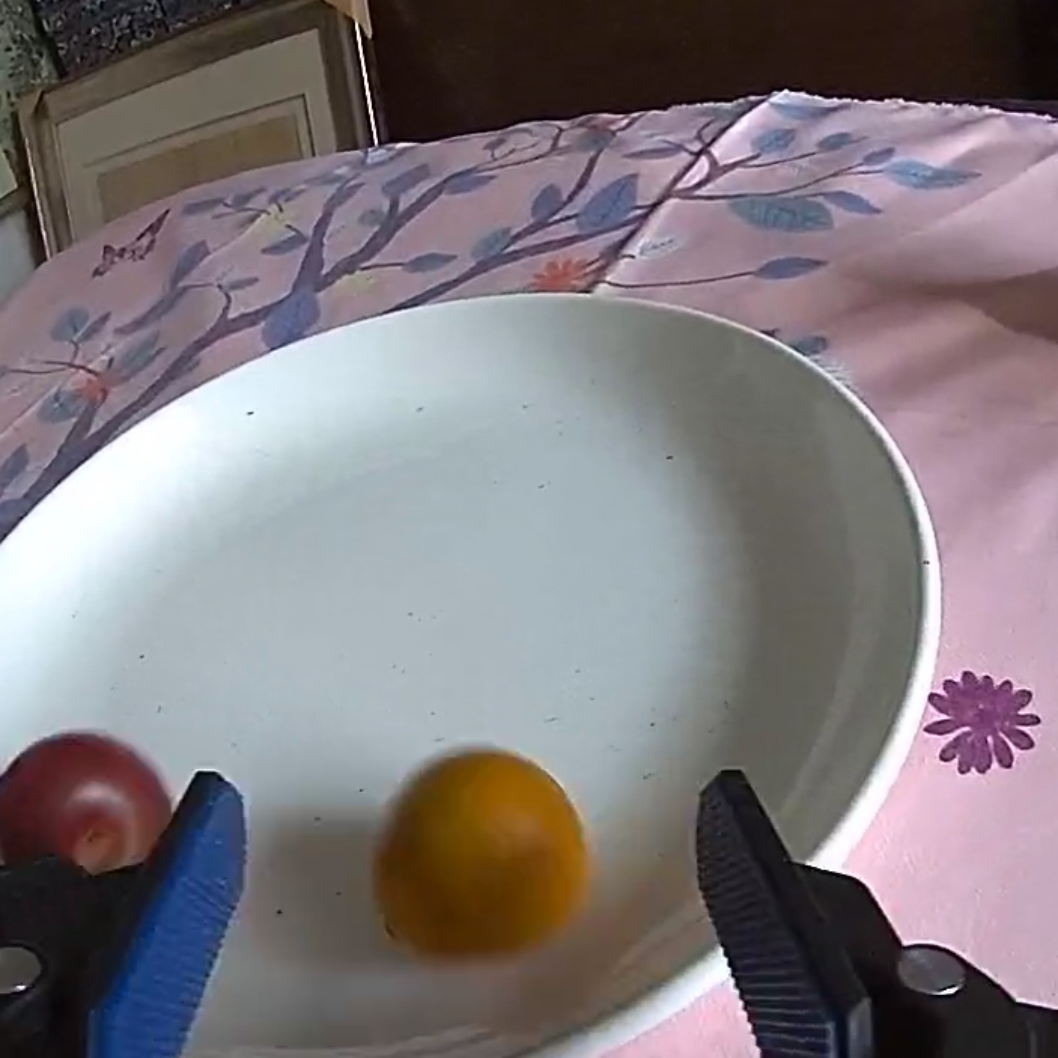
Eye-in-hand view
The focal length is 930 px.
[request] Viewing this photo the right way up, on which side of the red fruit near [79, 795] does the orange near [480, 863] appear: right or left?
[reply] Right.
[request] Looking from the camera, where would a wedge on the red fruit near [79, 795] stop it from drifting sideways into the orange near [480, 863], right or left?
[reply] Right.
